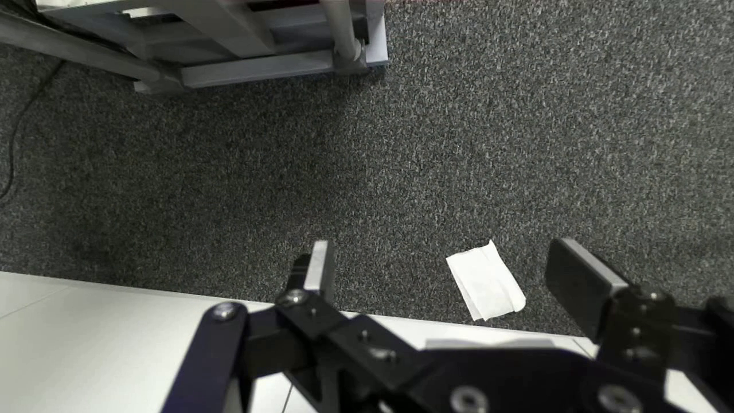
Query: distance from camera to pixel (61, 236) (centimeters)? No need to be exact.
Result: 108 cm
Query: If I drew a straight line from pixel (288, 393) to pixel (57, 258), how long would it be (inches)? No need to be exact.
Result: 35 in
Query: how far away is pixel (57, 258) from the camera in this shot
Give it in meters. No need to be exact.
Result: 1.09 m
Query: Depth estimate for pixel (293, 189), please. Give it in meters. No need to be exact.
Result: 1.04 m
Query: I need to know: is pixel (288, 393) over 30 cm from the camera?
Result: yes
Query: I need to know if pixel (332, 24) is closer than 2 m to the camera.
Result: yes
